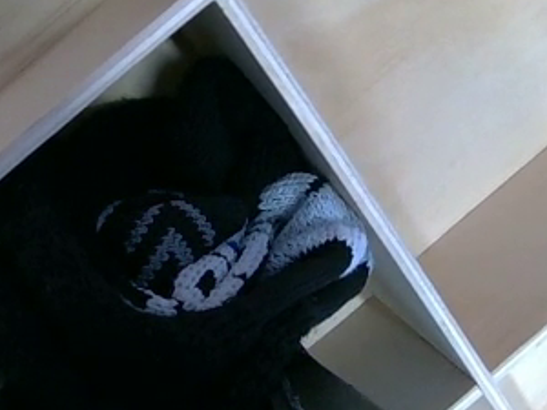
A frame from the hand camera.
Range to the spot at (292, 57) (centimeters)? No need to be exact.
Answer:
17cm
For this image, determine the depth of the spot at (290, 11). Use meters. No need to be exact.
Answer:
0.17m
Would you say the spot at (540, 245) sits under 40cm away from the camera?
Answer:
yep
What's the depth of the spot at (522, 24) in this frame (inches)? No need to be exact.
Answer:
8in
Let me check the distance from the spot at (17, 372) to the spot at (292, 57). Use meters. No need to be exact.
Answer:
0.10m
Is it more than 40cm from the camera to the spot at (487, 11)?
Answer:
nope
